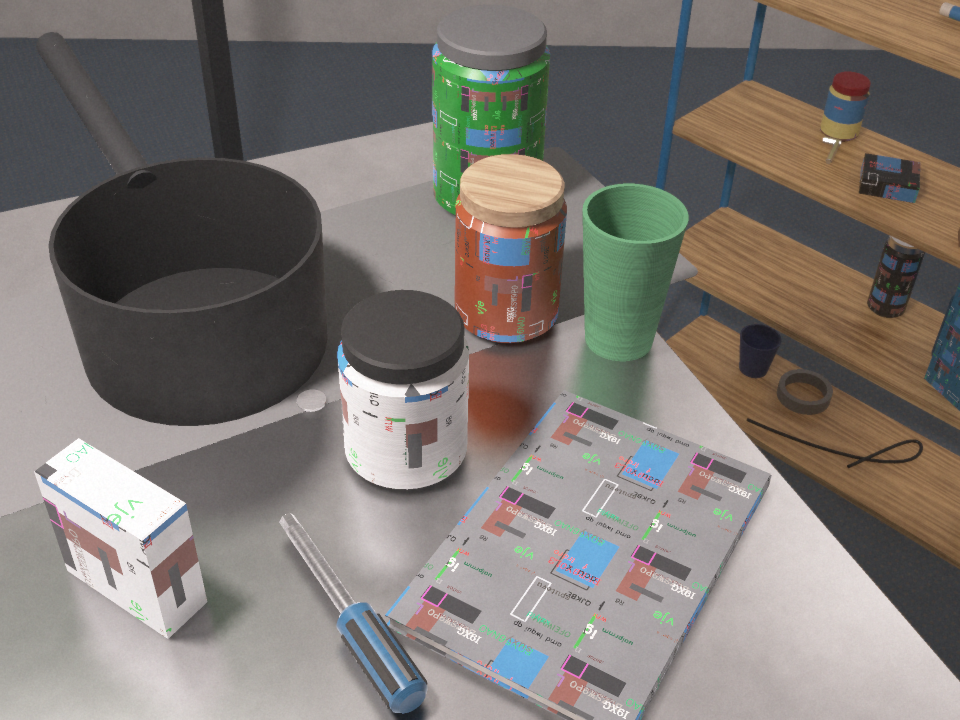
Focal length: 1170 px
Query: Estimate how far from the lens the box @ column 123, row 536 is. (Unit: inches)
Result: 23.0 in.
Query: In this picture, how far from the camera is the spot at column 235, row 270 (inches)?
Result: 34.0 in.
Query: Out of the cup @ column 628, row 266 and the pot @ column 186, row 263, which one is the farther away?
Result: The pot.
Query: What's the as-the-crow-flies distance from the spot at column 380, row 129 to the jar @ column 486, row 91 (inches)?
Result: 80.7 in.
Query: Next, the distance between the cup @ column 628, row 266 and the pot @ column 186, row 263. (Unit: inches)
Result: 13.0 in.
